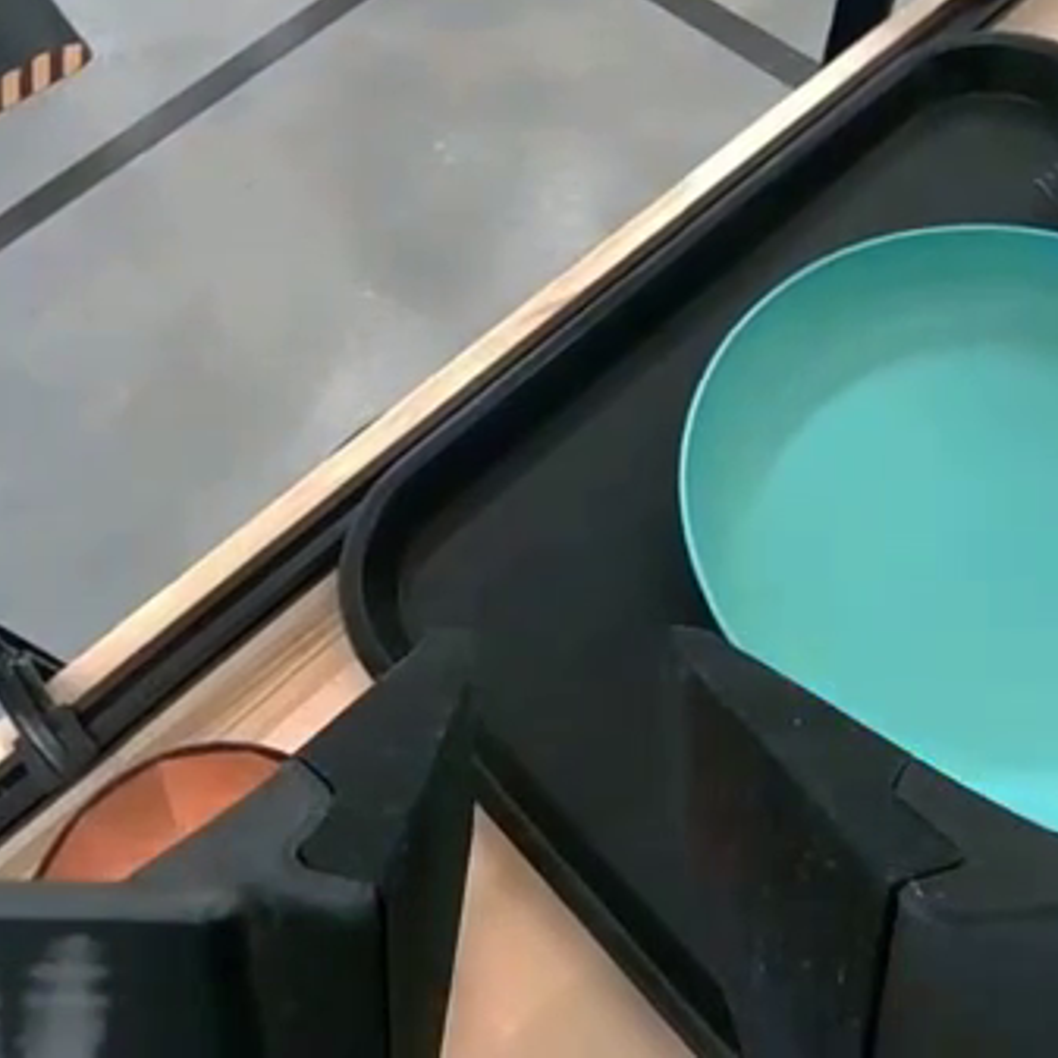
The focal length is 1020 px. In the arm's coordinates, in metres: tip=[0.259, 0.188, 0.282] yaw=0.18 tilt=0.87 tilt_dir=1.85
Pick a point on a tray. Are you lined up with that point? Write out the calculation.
Tray: at (516, 544)
Spot straight below the gripper: (623, 949)
Error right in the picture ≈ -0.034 m
Error up in the picture ≈ 0.163 m
Picture right, in the arm's axes = (cos(yaw), sin(yaw)) = (cos(0.18), sin(0.18)) = (0.984, 0.179)
Picture up, in the arm's axes = (-sin(yaw), cos(yaw)) = (-0.179, 0.984)
Move = error right × picture right + error up × picture up = -0.034 × (0.984, 0.179) + 0.163 × (-0.179, 0.984) = (-0.063, 0.154) m
New position = tip + move = (0.259, 0.188) + (-0.063, 0.154) = (0.196, 0.342) m
Distance to move = √((-0.063)² + 0.154²) = 0.166 m
Lined up (within 0.02 m)? 0.166 ≥ 0.02, so no
